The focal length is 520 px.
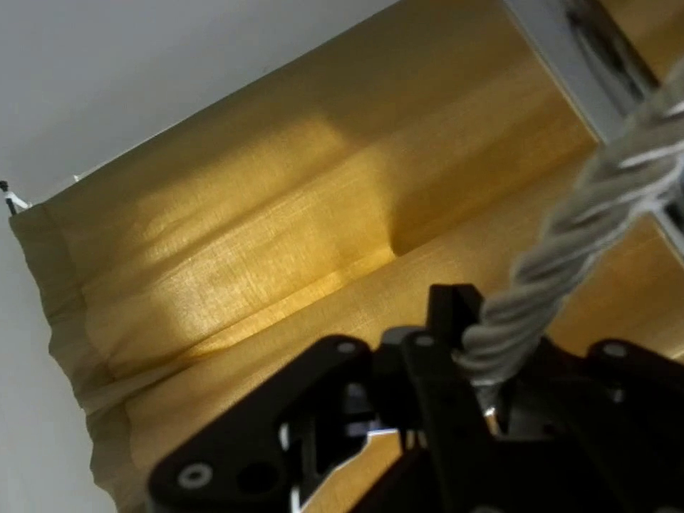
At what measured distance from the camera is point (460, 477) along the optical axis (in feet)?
0.243

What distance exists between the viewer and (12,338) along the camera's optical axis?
3.716 ft

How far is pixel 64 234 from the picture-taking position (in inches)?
40.11

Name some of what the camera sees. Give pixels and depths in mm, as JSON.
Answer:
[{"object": "mustard curtain", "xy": [250, 286], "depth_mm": 950}]

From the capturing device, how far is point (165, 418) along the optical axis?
911 millimetres

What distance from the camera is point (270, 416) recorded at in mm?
97

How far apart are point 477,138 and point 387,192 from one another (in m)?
0.212

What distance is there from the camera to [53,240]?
3.319ft

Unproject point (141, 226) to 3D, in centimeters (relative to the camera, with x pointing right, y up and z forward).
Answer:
(-38.5, 5.7, 101.2)

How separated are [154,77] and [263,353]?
788 millimetres

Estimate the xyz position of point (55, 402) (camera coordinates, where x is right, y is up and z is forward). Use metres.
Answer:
(-0.596, -0.305, 1.100)

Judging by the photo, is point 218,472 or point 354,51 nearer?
point 218,472

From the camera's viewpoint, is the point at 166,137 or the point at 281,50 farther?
the point at 281,50

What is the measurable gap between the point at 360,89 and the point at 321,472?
3.362ft

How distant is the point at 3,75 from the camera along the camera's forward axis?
4.331ft

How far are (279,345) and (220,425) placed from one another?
834 millimetres

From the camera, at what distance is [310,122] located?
1041 mm

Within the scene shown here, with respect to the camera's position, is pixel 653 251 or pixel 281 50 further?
pixel 281 50
